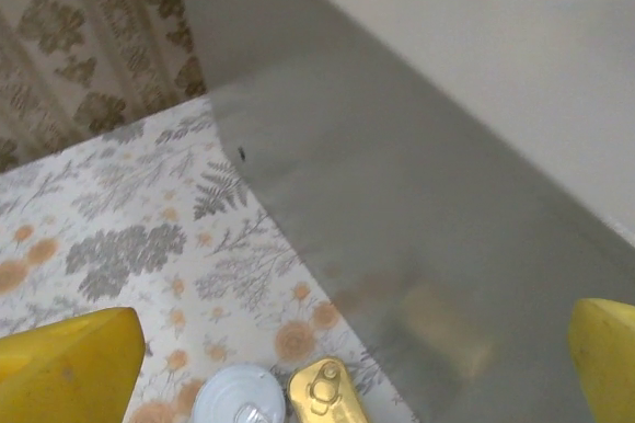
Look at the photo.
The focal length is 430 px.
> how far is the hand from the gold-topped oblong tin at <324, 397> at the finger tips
Around 315 mm, I'd say.
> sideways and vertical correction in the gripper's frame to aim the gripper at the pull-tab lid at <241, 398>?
You'd move 89 mm to the left and 252 mm down.
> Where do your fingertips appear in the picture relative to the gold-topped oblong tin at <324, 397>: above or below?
In the picture, the fingertips are above the gold-topped oblong tin at <324, 397>.
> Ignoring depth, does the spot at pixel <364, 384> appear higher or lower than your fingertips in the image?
The spot at pixel <364, 384> is lower in the image.
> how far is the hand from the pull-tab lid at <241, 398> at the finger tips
Around 312 mm, I'd say.
